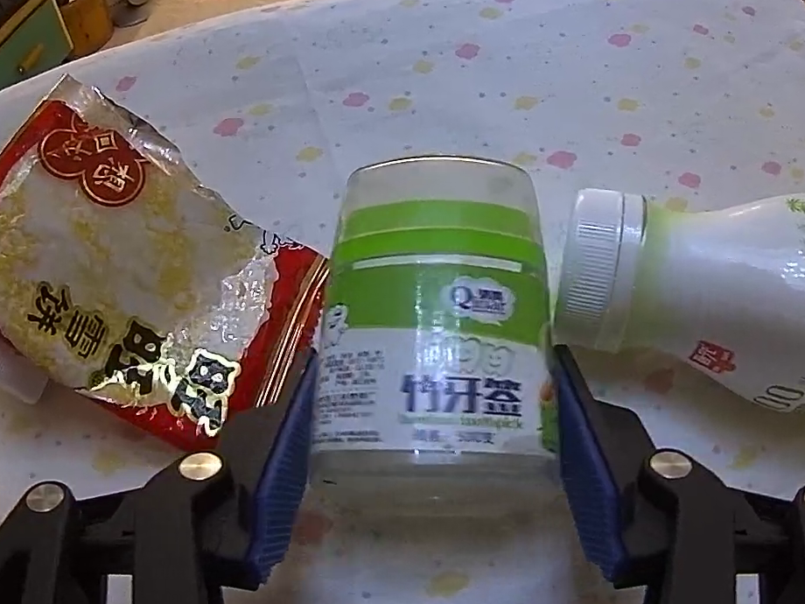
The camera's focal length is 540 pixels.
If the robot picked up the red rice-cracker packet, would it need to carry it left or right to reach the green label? right
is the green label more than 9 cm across no
